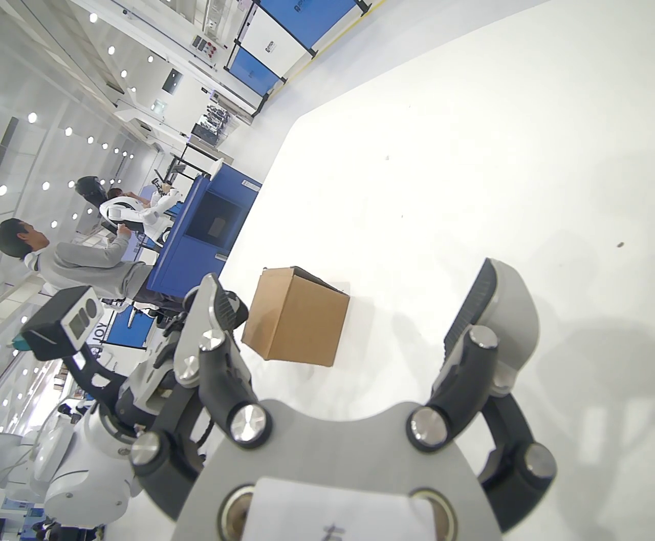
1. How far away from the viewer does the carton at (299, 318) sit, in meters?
0.241 meters
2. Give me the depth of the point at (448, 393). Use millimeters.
68 millimeters
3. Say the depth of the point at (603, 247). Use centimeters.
14.3 centimeters
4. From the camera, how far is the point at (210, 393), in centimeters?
6.7 centimeters
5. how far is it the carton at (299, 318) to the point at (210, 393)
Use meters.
0.175 meters
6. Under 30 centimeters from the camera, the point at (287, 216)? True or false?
False
